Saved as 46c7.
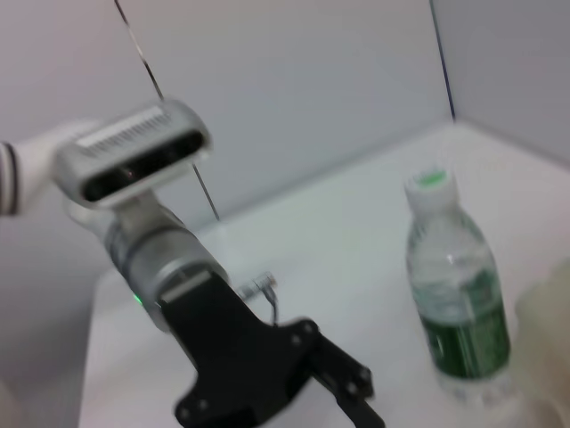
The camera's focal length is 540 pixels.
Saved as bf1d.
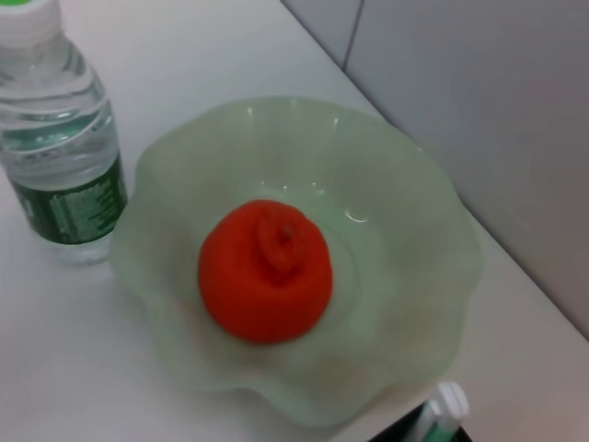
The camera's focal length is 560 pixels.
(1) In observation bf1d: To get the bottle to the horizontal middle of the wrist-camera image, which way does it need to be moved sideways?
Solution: right
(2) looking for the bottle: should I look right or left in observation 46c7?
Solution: right
